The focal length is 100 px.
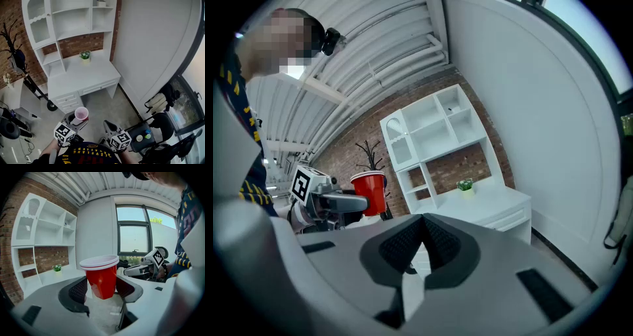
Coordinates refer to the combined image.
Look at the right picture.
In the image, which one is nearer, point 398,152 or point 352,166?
point 398,152

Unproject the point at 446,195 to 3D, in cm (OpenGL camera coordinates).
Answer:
(28.6, -36.7, -114.7)

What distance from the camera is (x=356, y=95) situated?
45.38 inches

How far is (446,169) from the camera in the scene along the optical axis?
48.96 inches

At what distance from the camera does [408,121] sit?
118.4 centimetres

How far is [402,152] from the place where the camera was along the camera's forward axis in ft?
3.456

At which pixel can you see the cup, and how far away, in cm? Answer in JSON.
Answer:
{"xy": [371, 191], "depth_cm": 17.2}

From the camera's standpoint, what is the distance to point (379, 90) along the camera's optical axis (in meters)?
1.253

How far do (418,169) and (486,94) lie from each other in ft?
4.317

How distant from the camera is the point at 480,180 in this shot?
3.737ft

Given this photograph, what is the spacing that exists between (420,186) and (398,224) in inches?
41.25

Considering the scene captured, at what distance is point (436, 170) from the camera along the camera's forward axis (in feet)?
4.183

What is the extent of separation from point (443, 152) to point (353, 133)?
1796 mm

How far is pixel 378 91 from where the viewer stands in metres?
1.280

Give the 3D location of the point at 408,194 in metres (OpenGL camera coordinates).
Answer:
(-0.162, -0.335, -1.081)

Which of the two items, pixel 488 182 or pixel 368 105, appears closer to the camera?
pixel 488 182

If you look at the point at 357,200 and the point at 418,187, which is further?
the point at 418,187

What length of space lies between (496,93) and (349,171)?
2.544m
